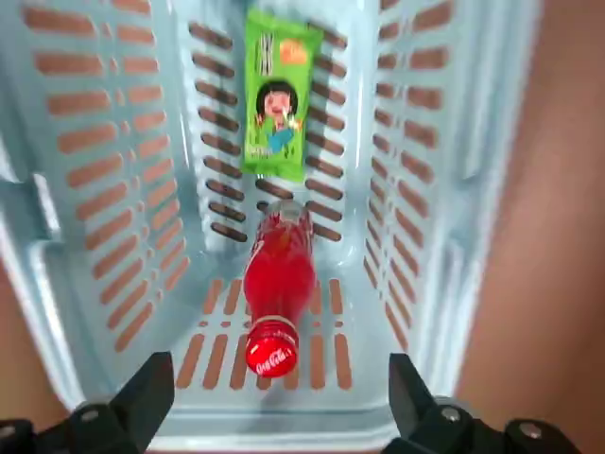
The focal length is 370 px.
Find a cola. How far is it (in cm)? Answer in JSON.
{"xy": [276, 285], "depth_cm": 23.3}
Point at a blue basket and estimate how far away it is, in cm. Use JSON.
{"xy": [86, 188], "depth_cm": 20.9}
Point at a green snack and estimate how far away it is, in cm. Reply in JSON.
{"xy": [276, 95], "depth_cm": 28.3}
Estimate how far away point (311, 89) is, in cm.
31.1
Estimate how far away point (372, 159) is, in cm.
30.7
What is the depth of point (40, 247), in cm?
18.3
